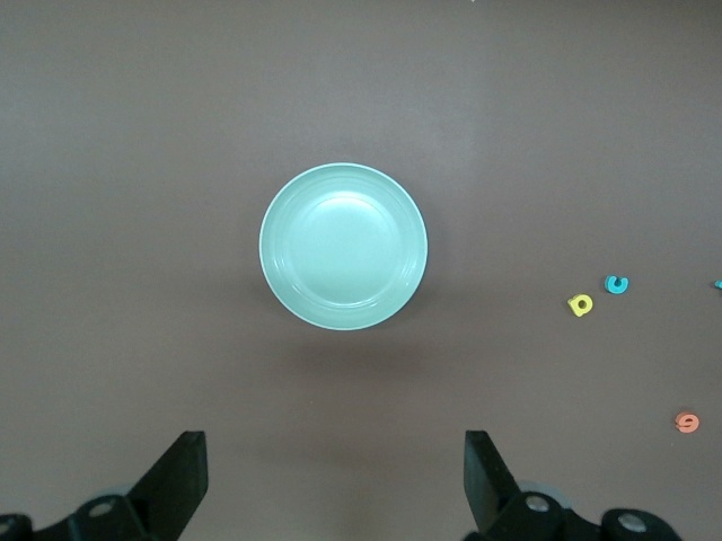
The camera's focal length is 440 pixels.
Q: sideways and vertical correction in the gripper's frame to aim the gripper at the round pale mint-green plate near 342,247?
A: In the gripper's frame, pointing the fingers straight at the round pale mint-green plate near 342,247 calls for a shift of 17 mm left and 64 mm up.
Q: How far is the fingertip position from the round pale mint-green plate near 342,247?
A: Around 381 mm to the round pale mint-green plate near 342,247.
